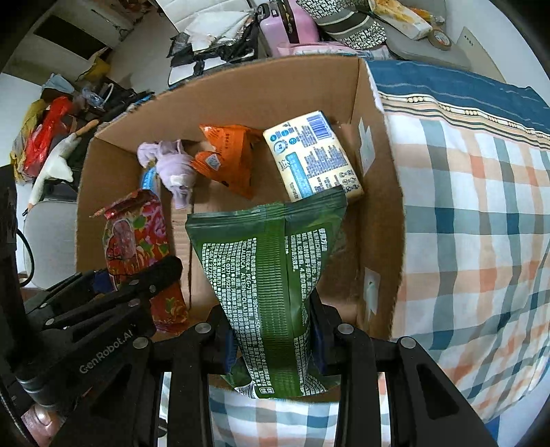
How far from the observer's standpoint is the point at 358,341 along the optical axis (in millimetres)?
66

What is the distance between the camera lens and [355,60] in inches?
4.64

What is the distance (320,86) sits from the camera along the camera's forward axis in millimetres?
159

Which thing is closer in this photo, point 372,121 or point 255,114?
point 372,121

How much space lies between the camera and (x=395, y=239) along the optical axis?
0.375 feet

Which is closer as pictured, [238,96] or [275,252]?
[275,252]

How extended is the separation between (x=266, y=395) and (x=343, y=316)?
0.144 m

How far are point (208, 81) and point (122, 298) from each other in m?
0.186

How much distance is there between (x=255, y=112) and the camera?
205mm

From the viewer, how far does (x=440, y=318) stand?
17.7 cm

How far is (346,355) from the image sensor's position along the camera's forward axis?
64mm

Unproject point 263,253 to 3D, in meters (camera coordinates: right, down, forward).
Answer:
(-0.004, 0.008, 0.090)

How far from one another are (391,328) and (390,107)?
0.248 metres

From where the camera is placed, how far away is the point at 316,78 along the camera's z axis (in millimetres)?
149

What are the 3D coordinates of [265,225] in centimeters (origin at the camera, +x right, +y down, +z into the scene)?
(-0.4, -0.4, 9.9)

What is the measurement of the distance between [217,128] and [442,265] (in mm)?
296

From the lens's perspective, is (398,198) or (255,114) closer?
(398,198)
